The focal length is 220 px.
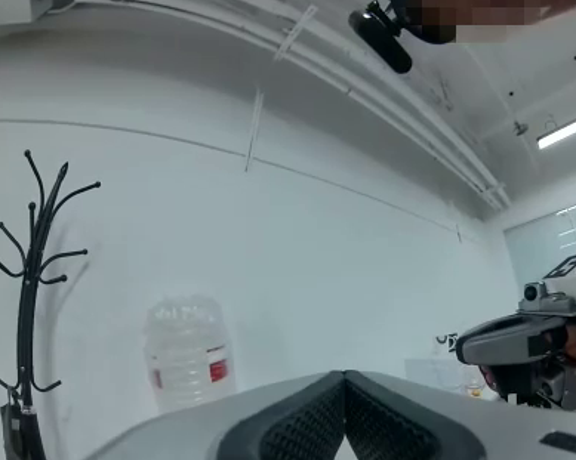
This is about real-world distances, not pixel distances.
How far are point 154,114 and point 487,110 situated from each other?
3146mm

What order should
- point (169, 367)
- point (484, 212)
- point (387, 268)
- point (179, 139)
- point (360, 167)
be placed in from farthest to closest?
1. point (484, 212)
2. point (360, 167)
3. point (387, 268)
4. point (179, 139)
5. point (169, 367)

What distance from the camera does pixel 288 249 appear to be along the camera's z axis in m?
1.169

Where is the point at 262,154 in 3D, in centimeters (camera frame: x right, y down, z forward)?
(-15.7, -45.0, 135.5)

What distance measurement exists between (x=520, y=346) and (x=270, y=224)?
3.694 ft

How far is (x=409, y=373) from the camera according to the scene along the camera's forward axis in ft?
2.771

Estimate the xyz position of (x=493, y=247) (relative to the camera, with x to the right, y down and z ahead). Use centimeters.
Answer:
(275.3, 15.3, 222.6)

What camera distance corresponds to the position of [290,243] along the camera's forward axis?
3.902 feet

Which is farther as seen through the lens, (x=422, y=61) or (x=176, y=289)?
(x=422, y=61)

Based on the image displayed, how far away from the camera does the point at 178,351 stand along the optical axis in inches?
23.05

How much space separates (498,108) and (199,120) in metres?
2.994

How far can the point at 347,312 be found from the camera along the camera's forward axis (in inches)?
44.60

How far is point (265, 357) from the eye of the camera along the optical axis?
0.907 m

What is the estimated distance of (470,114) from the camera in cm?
200.1

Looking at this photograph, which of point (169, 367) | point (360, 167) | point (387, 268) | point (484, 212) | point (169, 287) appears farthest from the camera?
point (484, 212)

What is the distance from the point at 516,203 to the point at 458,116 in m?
1.482

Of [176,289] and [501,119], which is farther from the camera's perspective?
[501,119]

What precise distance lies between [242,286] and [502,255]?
3231mm

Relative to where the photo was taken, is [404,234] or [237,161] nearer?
[237,161]

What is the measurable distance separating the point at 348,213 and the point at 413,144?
1.501 m

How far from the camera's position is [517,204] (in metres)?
2.022

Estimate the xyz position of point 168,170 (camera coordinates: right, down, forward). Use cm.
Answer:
(-59.3, -29.7, 109.2)

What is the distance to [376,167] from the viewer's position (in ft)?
5.700
